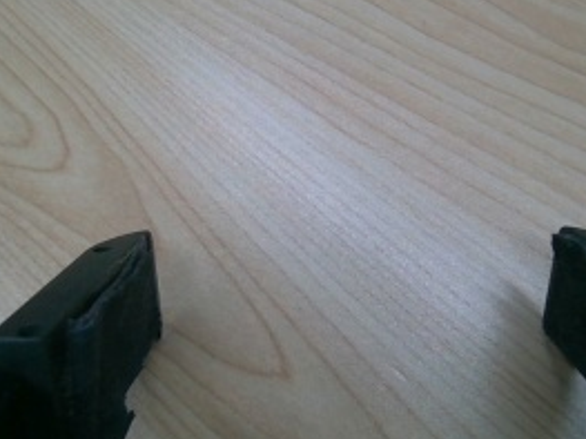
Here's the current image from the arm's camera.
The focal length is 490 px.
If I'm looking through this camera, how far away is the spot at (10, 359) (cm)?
5.2 centimetres.
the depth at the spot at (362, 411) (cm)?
9.4 centimetres.
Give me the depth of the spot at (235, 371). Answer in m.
0.098 metres.
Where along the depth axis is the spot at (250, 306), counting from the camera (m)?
0.105 metres.
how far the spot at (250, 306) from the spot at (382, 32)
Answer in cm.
9.2 centimetres.
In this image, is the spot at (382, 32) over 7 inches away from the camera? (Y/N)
N.
